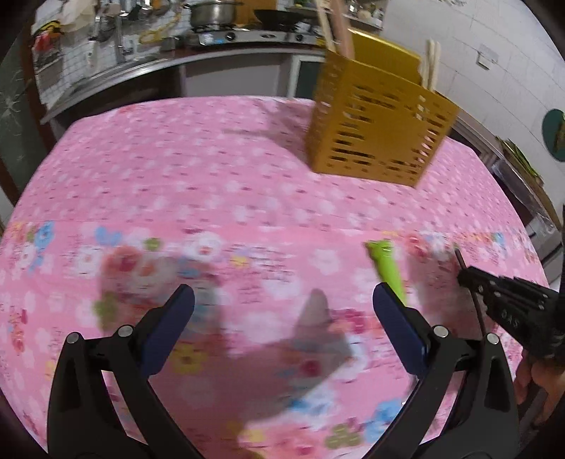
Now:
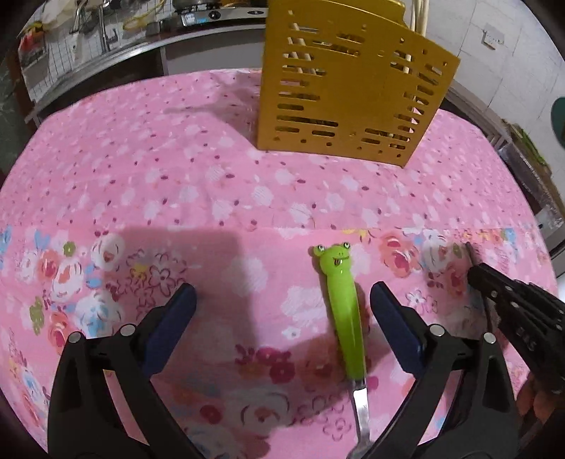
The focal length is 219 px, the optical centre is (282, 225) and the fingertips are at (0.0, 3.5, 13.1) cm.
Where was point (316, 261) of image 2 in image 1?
[369, 251]
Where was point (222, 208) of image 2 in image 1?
[302, 215]
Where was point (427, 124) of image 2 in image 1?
[433, 155]
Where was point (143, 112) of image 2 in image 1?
[200, 129]
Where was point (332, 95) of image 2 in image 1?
[372, 135]
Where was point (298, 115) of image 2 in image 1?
[347, 149]
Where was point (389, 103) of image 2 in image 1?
[409, 142]
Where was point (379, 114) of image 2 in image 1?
[401, 149]
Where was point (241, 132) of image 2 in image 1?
[299, 157]
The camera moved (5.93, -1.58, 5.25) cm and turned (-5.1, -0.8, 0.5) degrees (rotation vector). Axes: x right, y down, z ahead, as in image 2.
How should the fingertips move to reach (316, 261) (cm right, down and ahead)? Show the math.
In image 1: (369, 251)
Lens distortion: too large to triangulate
Depth by eye: about 13.0 cm
Right of the camera = (x - centre x) * depth / focal length = (316 - 282) * 13.0 / 219 = 2.0 cm
Down from the camera = (y - centre y) * depth / focal length = (261 - 225) * 13.0 / 219 = 2.1 cm
From the fingertips = (right, down, depth) - fingertips = (2.0, 2.1, 13.0) - (0.0, 3.5, 13.1) = (2.0, -1.4, -0.1) cm
Between the fingers? maybe
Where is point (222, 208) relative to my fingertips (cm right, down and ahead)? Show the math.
In image 1: (302, 215)
Lens distortion: small
With the camera's turn undone = (302, 215) rotated by (5.1, 0.8, -0.5) degrees = (305, 195)
Parallax in x = 305 - 222 = 83 px
Pixels from centre = 305 - 282 = 23 px
Depth = (focal length * move right - pixels from centre * move ahead) / parallax = (219 * 5.93 - 23 * 5.25) / 83 = (1298.67 - 120.75) / 83 = 1177.92 / 83 = 14.2 cm
Right of the camera = (x - centre x) * depth / focal length = (222 - 282) * 14.2 / 219 = -3.9 cm
Down from the camera = (y - centre y) * depth / focal length = (208 - 225) * 14.2 / 219 = -1.1 cm
From the fingertips = (right, down, depth) - fingertips = (-3.9, -1.1, 14.2) - (0.0, 3.5, 13.1) = (-3.9, -4.6, 1.1) cm
Between the fingers? no
